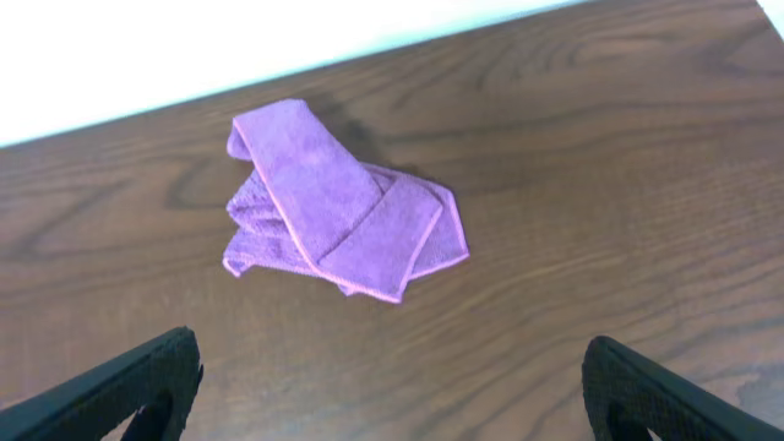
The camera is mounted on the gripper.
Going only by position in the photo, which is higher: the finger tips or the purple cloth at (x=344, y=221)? The purple cloth at (x=344, y=221).
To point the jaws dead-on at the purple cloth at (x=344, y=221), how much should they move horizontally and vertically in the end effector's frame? 3.2 cm left / 4.9 cm down.
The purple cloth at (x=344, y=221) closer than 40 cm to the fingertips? Yes.
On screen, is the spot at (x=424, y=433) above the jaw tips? No.
